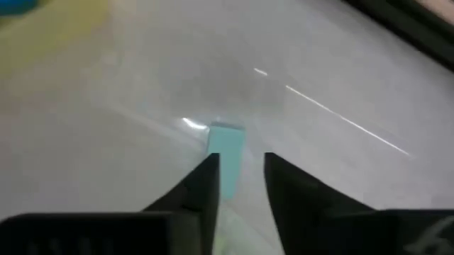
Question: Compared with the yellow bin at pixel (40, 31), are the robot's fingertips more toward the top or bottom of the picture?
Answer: bottom

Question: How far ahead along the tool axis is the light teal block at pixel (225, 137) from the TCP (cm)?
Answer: 9.3 centimeters

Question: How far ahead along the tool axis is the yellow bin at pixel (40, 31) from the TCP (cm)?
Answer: 11.6 centimeters

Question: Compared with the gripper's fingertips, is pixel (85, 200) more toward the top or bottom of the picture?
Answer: bottom

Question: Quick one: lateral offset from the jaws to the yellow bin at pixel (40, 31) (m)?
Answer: left 0.170 meters

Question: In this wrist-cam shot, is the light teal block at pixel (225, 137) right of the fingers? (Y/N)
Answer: N

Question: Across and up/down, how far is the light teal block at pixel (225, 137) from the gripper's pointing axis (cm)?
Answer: left 1.1 centimeters; down 2.6 centimeters

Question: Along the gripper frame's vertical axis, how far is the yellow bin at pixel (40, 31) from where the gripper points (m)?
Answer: up 0.063 meters

